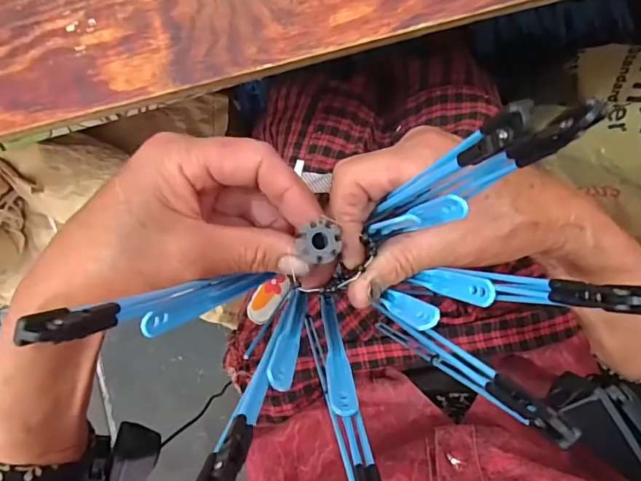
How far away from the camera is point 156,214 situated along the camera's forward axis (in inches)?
8.38

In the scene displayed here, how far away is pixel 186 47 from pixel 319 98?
246 mm

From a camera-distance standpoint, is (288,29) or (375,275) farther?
(288,29)

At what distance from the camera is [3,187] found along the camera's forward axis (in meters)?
0.66

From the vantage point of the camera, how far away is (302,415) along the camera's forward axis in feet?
1.34

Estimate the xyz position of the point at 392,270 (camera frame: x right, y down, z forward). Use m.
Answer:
(0.036, 0.015, 0.236)

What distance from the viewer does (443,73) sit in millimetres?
511

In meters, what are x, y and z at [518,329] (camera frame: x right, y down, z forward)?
(0.175, 0.078, 0.421)

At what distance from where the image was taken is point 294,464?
397mm

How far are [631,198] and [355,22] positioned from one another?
593 mm

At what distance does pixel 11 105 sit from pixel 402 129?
14.04 inches

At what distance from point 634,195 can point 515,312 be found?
0.39 meters

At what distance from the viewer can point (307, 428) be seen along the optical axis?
0.41 metres

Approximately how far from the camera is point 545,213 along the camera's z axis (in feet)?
0.78

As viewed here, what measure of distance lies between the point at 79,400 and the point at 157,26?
0.736 ft

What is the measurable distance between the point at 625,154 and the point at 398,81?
1.003ft

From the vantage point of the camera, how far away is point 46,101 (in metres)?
0.30

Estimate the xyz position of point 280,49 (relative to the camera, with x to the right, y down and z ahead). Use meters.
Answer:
(-0.023, -0.113, 0.280)

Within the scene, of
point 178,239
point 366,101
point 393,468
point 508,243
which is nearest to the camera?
point 178,239

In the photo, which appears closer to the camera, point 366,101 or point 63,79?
point 63,79

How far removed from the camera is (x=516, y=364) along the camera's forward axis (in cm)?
42.8

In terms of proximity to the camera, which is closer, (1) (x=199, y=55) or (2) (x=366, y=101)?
(1) (x=199, y=55)

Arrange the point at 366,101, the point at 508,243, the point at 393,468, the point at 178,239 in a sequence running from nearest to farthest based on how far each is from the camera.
the point at 178,239
the point at 508,243
the point at 393,468
the point at 366,101
